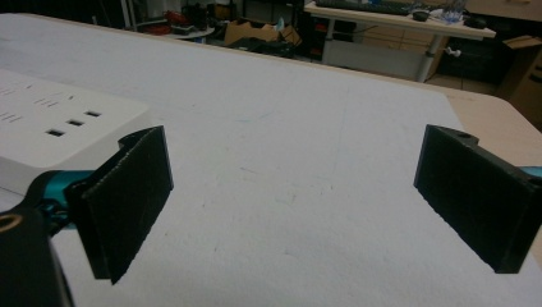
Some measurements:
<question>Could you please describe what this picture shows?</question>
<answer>The picture shows two black gripper fingers held apart over a table with a white covering, with a white power strip at the left and a cluttered room containing another desk in the background.</answer>
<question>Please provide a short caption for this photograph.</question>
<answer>Open gripper above a white-covered table</answer>
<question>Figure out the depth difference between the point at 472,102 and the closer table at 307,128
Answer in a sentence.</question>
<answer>The difference in camera distance, the point at 472,102 minus the table at 307,128, is 138 millimetres.</answer>
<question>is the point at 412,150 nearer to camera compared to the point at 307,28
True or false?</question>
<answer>True</answer>
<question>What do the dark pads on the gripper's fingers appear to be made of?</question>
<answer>The pads appear to be made of black foam or a similar soft material.</answer>
